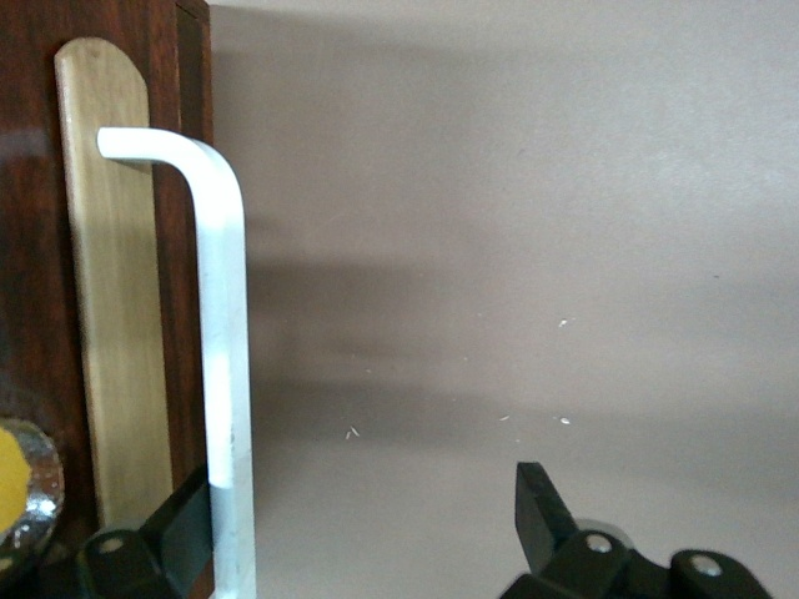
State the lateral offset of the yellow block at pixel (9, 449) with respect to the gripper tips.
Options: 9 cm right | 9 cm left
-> 9 cm left
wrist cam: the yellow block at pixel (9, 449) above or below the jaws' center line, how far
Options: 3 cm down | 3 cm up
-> 3 cm up
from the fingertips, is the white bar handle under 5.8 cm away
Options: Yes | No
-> No
